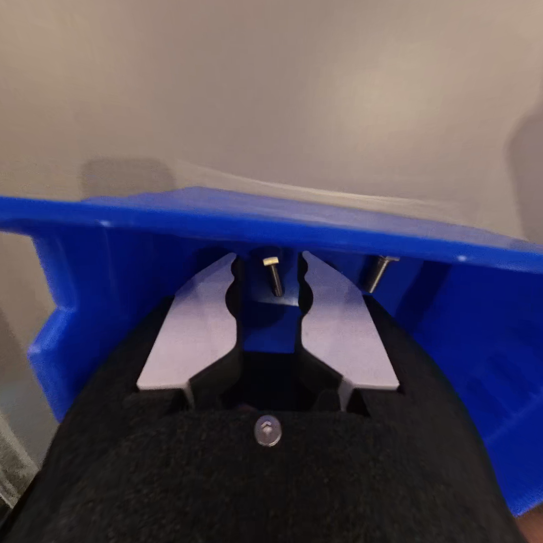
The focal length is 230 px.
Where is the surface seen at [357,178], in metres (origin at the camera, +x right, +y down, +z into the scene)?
(0.052, -0.056, 0.137)

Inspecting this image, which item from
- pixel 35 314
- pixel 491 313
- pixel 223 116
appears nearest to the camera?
pixel 223 116

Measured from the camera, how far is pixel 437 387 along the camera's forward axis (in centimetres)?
6.1

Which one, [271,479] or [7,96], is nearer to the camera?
[271,479]

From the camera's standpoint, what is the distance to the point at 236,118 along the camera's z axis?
120 millimetres

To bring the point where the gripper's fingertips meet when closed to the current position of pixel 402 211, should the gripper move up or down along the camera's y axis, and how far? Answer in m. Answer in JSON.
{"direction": "up", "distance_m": 0.029}

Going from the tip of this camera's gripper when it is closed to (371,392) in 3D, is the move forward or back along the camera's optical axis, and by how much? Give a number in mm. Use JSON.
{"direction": "back", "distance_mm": 83}

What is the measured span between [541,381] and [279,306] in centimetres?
14.8

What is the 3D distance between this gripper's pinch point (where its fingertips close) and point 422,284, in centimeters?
12.0

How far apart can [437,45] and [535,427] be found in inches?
7.83

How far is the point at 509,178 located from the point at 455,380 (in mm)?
136

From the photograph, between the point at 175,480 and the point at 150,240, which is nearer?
the point at 175,480

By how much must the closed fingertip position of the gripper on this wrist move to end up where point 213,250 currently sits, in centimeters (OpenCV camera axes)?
(-3.7, -0.4, 0.7)

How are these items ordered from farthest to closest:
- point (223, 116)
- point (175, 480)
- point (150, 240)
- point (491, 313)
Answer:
point (491, 313), point (223, 116), point (150, 240), point (175, 480)

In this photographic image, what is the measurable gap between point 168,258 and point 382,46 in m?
0.14

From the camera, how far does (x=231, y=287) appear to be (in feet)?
0.32

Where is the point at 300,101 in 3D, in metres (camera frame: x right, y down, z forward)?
(0.015, -0.088, 0.118)

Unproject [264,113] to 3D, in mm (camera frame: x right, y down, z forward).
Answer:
(-4, -83, 119)

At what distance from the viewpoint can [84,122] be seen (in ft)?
0.39

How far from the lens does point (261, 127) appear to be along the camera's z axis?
0.402ft

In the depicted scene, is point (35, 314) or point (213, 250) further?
point (35, 314)

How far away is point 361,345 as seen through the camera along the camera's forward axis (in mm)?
72

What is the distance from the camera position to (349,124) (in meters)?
0.12

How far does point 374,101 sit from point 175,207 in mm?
130

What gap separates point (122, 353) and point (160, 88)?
12.3 centimetres

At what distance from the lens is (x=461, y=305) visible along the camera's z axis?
0.521 feet

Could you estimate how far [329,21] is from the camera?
4.12 inches
